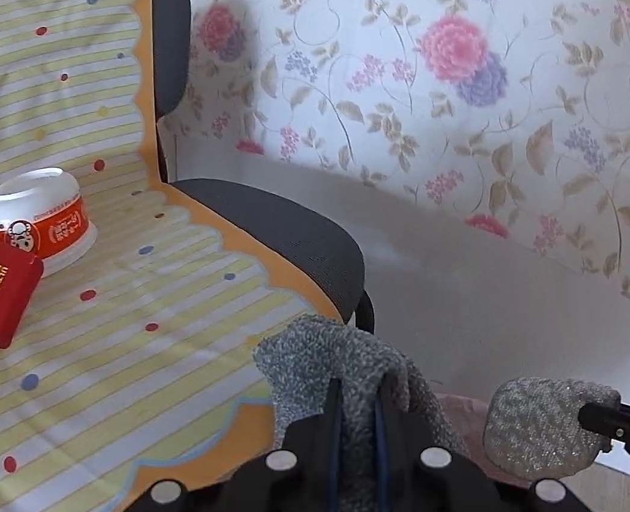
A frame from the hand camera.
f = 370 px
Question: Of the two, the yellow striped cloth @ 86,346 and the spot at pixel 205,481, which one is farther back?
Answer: yellow striped cloth @ 86,346

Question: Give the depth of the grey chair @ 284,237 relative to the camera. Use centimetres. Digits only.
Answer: 34.9

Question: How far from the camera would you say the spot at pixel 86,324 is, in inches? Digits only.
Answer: 9.3

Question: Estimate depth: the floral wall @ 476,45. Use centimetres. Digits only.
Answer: 45.3

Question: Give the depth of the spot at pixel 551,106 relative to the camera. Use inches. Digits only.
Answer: 16.9

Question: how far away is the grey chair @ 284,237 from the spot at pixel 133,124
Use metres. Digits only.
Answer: 0.288

